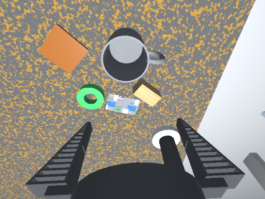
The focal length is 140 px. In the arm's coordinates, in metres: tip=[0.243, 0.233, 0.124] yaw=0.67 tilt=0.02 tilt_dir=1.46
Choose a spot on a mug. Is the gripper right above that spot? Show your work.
Mug: at (127, 56)
Going straight down, the gripper lands at: (130, 59)
Offset right in the picture ≈ -0.006 m
Offset up in the picture ≈ 0.009 m
Picture right, in the arm's axes = (cos(yaw), sin(yaw)) = (cos(0.67), sin(0.67)) = (0.784, 0.621)
Picture up, in the arm's axes = (-sin(yaw), cos(yaw)) = (-0.621, 0.784)
Move = offset right × picture right + offset up × picture up = -0.006 × (0.784, 0.621) + 0.009 × (-0.621, 0.784) = (-0.010, 0.003) m
Goal = tip + move = (0.243, 0.233) + (-0.010, 0.003) = (0.233, 0.236) m
Length of the move = √((-0.010)² + 0.003²) = 0.010 m
Lined up (within 0.02 m)? 0.010 < 0.02, so yes
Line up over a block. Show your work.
Block: at (146, 92)
Going straight down, the gripper lands at: (130, 59)
Offset right in the picture ≈ 0.033 m
Offset up in the picture ≈ -0.069 m
Picture right, in the arm's axes = (cos(yaw), sin(yaw)) = (cos(0.67), sin(0.67)) = (0.784, 0.621)
Picture up, in the arm's axes = (-sin(yaw), cos(yaw)) = (-0.621, 0.784)
Move = offset right × picture right + offset up × picture up = 0.033 × (0.784, 0.621) + (-0.069) × (-0.621, 0.784) = (0.069, -0.034) m
Goal = tip + move = (0.243, 0.233) + (0.069, -0.034) = (0.312, 0.199) m
Length of the move = √(0.069² + (-0.034)²) = 0.077 m
Lined up already (within 0.02 m)? 0.077 ≥ 0.02, so no
